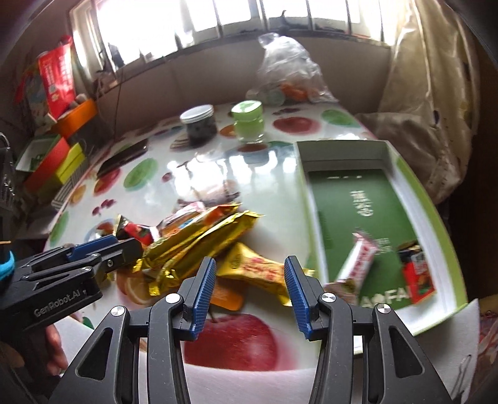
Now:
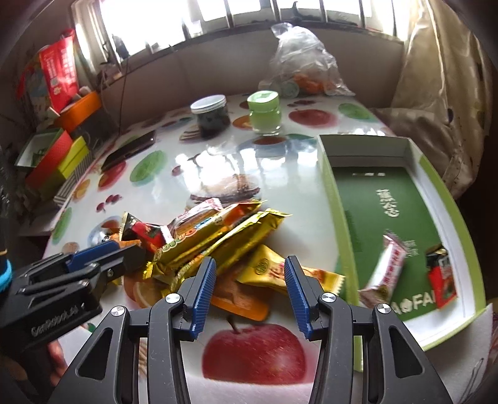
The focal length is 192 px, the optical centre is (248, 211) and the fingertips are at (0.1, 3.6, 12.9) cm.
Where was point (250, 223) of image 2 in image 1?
[226, 223]
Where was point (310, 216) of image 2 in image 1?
[284, 216]
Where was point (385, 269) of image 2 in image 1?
[353, 264]
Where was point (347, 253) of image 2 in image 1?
[318, 250]
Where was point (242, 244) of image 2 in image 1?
[220, 241]
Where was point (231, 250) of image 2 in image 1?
[209, 246]
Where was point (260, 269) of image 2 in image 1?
[235, 264]
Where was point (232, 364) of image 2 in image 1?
[210, 350]
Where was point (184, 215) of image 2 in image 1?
[170, 216]
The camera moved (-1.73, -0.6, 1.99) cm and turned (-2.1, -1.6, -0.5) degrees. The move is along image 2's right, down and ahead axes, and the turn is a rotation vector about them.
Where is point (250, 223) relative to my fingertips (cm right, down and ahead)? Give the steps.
Same point in image 1: (226, 223)
Lens distortion: small
Without the rotation = (226, 223) rotated by (2.1, 1.6, 0.5) degrees = (231, 216)
Disparity in x = 231 - 250 = -19 px
Pixels from centre = 231 - 248 = -17 px
Depth = (focal length * move right - pixels from centre * move ahead) / disparity = (192 * (-1.73) - (-17) * 1.99) / (-19) = (-332.16 - (-33.83)) / (-19) = -298.33 / (-19) = 15.7 cm
Right of the camera = (x - centre x) * depth / focal length = (250 - 248) * 15.7 / 192 = 0.2 cm
Down from the camera = (y - centre y) * depth / focal length = (223 - 211) * 15.7 / 192 = 1.0 cm
Offset = (right, down, depth) - fingertips = (0.2, 1.0, 15.7) - (0.1, 3.6, 12.9) = (0.1, -2.6, 2.8) cm
Would the fingertips close on that exact spot? no
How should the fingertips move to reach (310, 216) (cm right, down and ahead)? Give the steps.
Same point in image 1: (284, 216)
Lens distortion: too large to triangulate
Depth by eye ≈ 18.9 cm
Right of the camera ≈ 6.4 cm
Down from the camera ≈ 0.5 cm
Offset = (right, down, depth) - fingertips = (6.4, 0.5, 18.9) - (0.1, 3.6, 12.9) = (6.3, -3.1, 6.0) cm
Would the fingertips close on that exact spot? no
